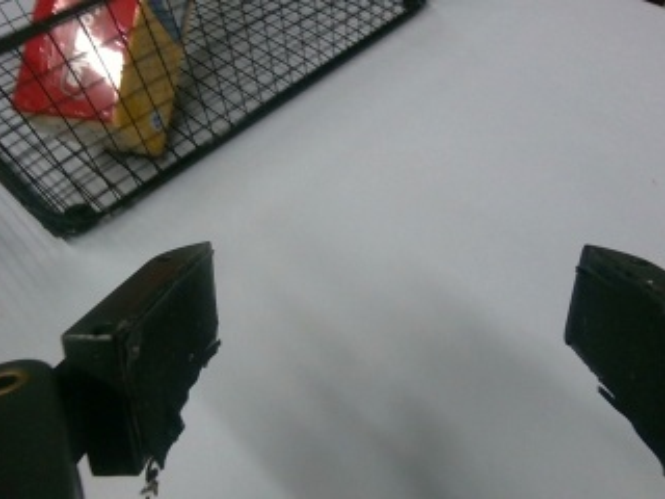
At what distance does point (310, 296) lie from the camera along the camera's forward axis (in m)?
0.219

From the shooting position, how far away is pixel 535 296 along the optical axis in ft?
0.705

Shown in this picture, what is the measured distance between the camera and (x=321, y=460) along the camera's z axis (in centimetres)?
17.8

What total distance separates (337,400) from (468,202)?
0.424ft

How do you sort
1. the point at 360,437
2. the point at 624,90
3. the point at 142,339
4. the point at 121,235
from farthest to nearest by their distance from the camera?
the point at 624,90 > the point at 121,235 > the point at 360,437 > the point at 142,339

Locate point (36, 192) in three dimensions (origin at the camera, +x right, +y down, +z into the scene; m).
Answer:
(-0.167, -0.032, 0.259)

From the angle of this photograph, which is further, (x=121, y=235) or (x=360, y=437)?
(x=121, y=235)

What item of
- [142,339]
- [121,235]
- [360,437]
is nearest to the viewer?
[142,339]

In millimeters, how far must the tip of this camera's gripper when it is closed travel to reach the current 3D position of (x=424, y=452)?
102

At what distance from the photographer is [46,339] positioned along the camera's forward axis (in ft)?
0.686

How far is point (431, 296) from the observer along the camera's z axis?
0.217m

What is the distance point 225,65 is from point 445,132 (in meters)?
0.161

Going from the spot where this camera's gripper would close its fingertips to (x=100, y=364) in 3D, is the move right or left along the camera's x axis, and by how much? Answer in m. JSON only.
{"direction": "left", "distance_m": 0.044}

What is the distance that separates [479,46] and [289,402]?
0.933ft

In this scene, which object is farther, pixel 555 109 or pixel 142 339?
pixel 555 109

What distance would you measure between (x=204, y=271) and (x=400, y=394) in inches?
5.14

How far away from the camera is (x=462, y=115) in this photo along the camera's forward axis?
288mm

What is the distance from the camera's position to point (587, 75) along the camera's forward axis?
12.13 inches

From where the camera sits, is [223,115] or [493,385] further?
[223,115]

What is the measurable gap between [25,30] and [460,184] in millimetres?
214

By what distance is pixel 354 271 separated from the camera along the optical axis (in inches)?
8.87

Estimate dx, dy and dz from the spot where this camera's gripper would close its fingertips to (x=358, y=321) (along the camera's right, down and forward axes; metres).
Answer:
(0.000, 0.027, 0.099)

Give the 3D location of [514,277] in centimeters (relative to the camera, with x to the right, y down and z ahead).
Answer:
(9.0, 1.4, 22.1)

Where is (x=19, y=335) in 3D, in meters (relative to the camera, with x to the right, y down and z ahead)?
(-0.144, 0.040, 0.211)

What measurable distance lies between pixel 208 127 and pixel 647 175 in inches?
10.38

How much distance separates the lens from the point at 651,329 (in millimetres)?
69

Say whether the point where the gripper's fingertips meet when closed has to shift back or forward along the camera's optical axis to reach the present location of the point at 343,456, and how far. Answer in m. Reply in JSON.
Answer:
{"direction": "forward", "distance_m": 0.066}
